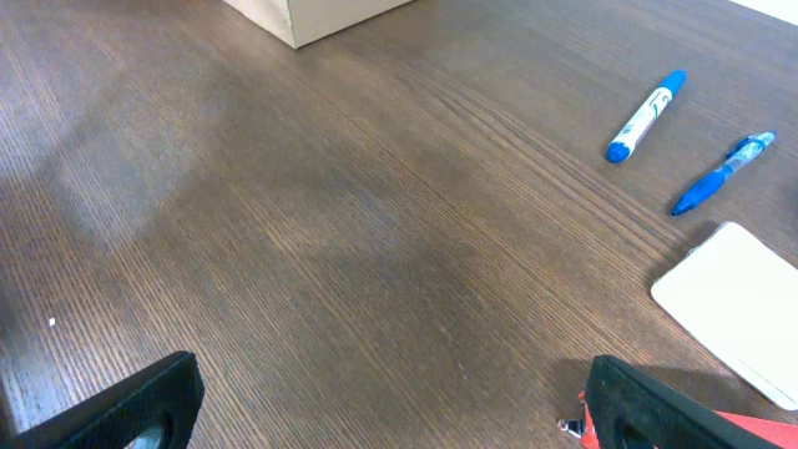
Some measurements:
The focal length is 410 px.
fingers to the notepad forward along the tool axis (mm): 116
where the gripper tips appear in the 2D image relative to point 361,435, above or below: above
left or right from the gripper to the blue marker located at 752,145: right
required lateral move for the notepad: right
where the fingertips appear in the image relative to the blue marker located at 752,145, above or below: below
